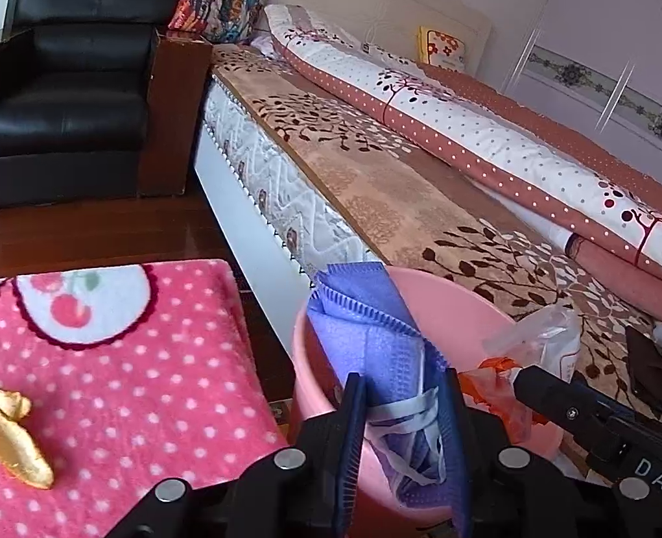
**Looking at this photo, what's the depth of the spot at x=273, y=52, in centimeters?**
About 134.5 centimeters from the camera.

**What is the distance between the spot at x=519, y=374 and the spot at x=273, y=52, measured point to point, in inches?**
58.8 inches or so.

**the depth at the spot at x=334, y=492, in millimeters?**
The depth is 73 millimeters.

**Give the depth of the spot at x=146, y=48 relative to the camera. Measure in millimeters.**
It's roughly 1268 millimeters from the lens.

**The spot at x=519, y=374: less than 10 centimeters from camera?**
nope

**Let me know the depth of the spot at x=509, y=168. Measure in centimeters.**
Approximately 60.9 centimeters.

